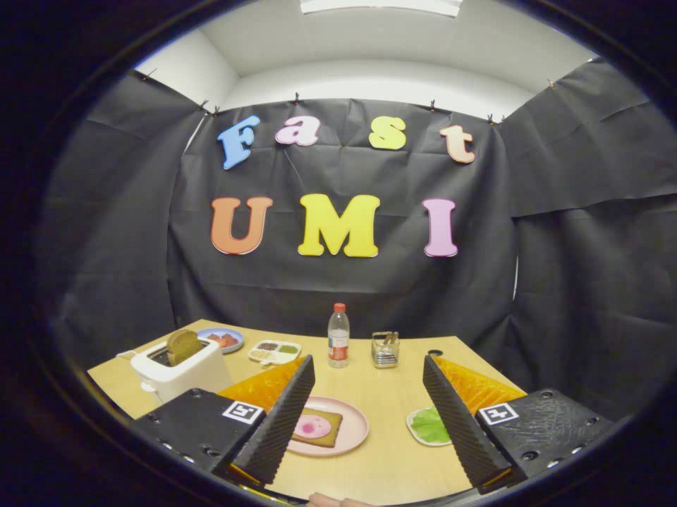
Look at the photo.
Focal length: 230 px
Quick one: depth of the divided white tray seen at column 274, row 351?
68.0 cm or so.
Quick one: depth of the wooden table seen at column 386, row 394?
45.3 cm or so.
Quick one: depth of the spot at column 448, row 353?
67.7 cm or so.
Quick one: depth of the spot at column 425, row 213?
98.2 cm or so.
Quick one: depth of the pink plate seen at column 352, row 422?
32.3 cm or so.
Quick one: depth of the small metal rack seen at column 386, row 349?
62.2 cm or so.
